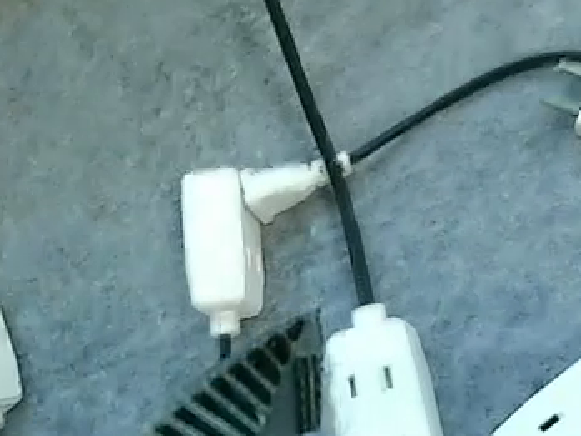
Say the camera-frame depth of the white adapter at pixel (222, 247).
It's 278 millimeters away.

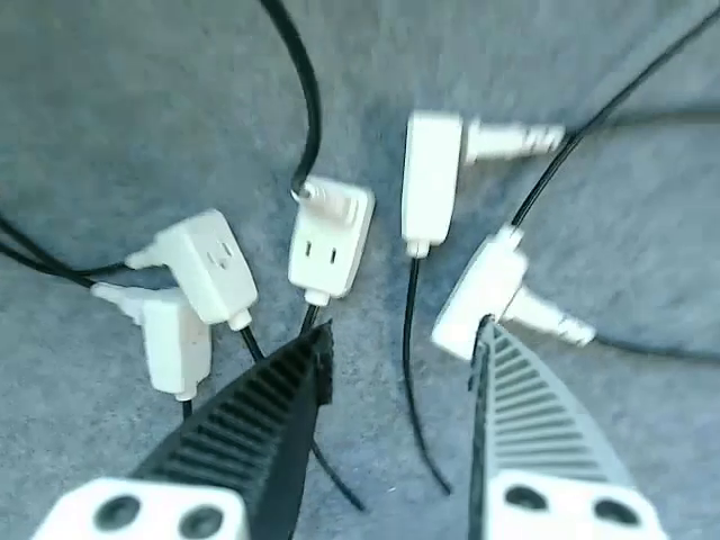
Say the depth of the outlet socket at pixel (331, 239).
It's 225 millimeters away.

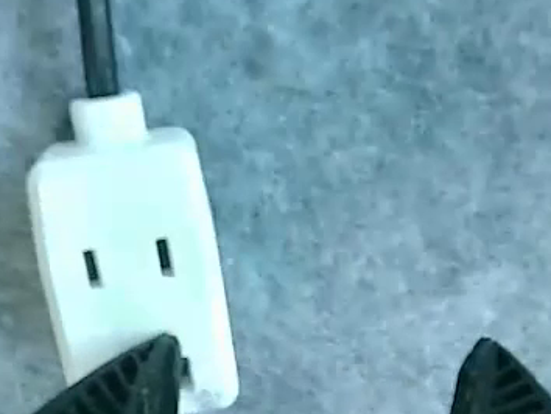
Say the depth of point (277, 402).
It's 139 millimeters away.

